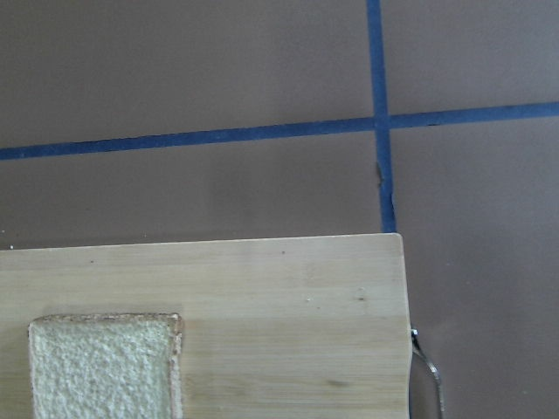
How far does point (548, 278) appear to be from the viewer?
271 millimetres

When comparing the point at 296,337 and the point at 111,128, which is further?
the point at 111,128

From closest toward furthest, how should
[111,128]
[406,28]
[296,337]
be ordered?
1. [296,337]
2. [406,28]
3. [111,128]

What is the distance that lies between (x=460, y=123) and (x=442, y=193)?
52 mm

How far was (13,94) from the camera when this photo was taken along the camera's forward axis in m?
0.334

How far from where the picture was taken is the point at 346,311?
0.886 ft

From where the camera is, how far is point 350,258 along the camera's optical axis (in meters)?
0.274

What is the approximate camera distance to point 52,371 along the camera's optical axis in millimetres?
286

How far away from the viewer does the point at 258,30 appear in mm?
311

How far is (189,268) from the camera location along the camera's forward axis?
28.7cm

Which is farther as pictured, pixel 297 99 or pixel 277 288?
pixel 297 99

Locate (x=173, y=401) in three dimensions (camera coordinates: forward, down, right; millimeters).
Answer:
(277, 133, -73)

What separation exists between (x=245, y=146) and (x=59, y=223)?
0.160 metres

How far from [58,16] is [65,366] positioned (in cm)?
27.9

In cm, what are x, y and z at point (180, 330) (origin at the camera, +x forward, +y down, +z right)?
(28.2, 8.6, -7.0)

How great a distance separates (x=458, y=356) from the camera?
10.76 inches

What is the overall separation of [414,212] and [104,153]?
0.792 ft

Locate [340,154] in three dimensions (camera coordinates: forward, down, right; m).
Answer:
(0.295, -0.039, 0.044)

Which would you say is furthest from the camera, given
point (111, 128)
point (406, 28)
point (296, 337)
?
point (111, 128)

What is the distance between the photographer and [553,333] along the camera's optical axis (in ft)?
0.879

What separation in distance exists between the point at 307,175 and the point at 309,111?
4.8 cm

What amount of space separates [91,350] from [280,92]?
0.762 feet

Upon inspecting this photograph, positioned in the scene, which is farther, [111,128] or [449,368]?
[111,128]
